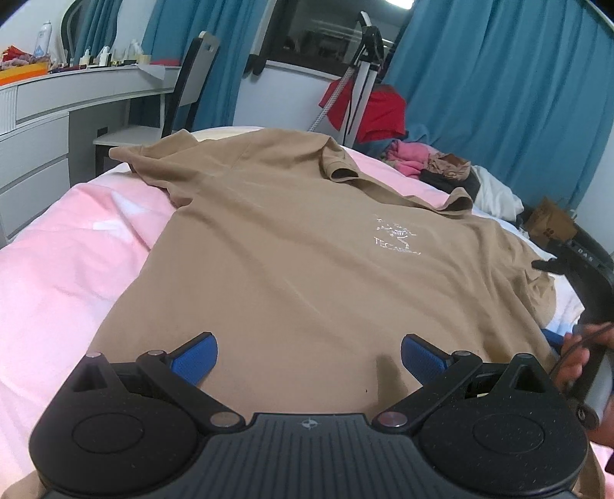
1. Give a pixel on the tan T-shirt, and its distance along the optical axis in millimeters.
307,246, 250mm
